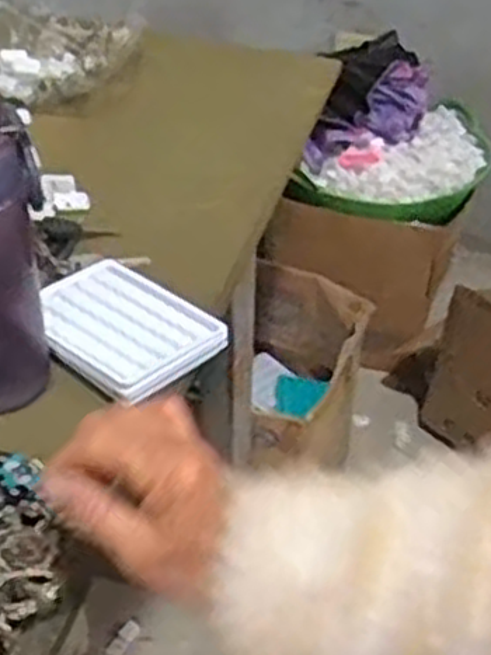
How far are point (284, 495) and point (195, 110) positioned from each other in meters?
0.578

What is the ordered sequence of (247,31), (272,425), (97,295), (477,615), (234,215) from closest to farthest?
(477,615) → (97,295) → (234,215) → (272,425) → (247,31)

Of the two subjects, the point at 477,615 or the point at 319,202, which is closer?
the point at 477,615

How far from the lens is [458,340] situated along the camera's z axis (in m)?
1.456

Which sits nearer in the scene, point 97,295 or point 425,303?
point 97,295

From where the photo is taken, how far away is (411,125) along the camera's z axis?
1.609 m

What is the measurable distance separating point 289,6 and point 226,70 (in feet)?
2.969

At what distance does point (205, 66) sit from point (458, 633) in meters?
0.742

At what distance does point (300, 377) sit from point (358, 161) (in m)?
0.379

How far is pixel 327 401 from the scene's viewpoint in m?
1.278

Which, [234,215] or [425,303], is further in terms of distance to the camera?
[425,303]

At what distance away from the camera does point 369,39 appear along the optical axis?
1.789 m

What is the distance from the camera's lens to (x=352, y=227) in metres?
1.551

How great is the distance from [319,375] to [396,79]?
0.527 meters

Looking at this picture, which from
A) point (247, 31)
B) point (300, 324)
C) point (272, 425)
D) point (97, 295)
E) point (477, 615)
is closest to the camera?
point (477, 615)

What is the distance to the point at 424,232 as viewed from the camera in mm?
1548

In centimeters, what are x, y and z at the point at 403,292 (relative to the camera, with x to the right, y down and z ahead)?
(26.2, -5.8, 159.3)

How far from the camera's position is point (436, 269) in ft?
5.207

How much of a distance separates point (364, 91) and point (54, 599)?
1.270 meters

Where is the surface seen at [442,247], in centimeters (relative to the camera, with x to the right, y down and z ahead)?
(32.0, -12.9, 155.7)

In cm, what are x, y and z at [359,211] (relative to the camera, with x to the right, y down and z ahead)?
(18.3, -18.5, 154.2)

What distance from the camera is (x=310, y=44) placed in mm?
1872

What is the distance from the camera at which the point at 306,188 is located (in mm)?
1553
